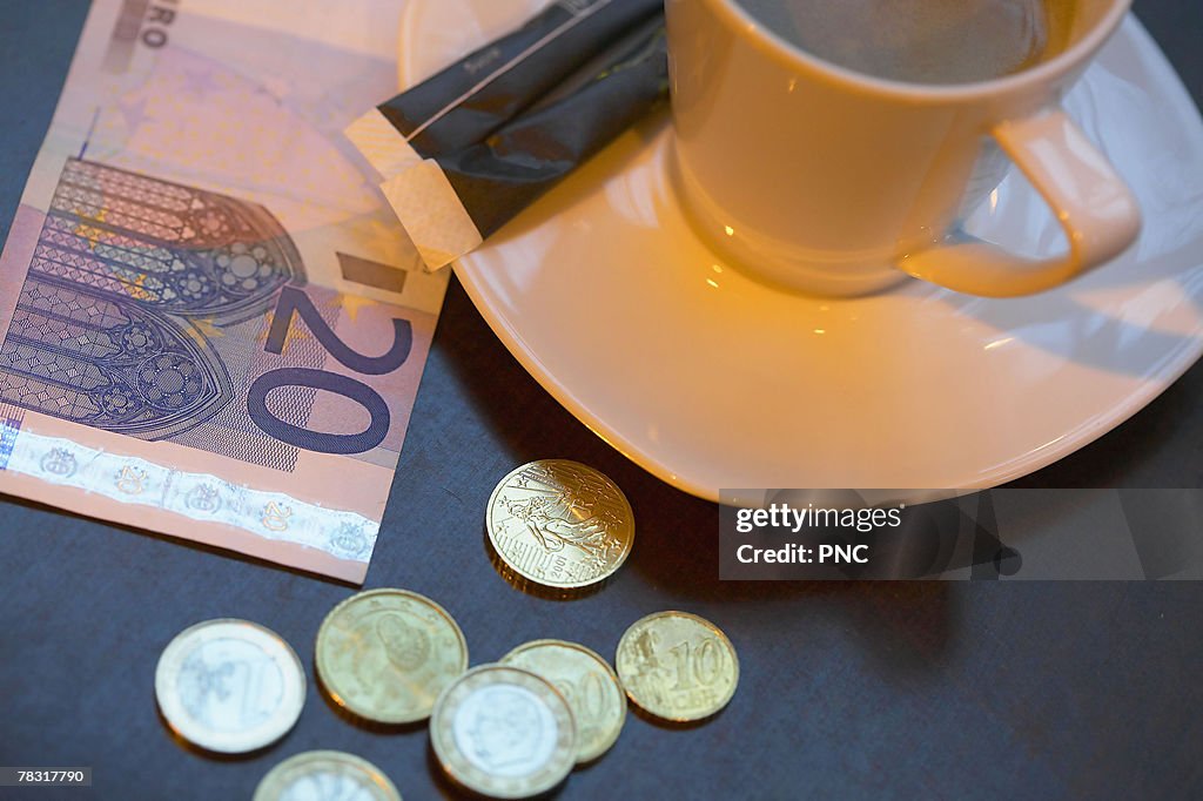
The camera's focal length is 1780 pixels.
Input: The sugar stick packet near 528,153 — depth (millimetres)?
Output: 337
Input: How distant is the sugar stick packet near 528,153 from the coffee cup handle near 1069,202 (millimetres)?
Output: 105
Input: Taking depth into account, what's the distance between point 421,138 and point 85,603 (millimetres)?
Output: 105
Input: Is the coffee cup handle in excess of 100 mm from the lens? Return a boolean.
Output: True
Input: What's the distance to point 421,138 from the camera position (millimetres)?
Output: 336
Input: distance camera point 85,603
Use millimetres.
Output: 303
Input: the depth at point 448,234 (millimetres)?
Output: 327
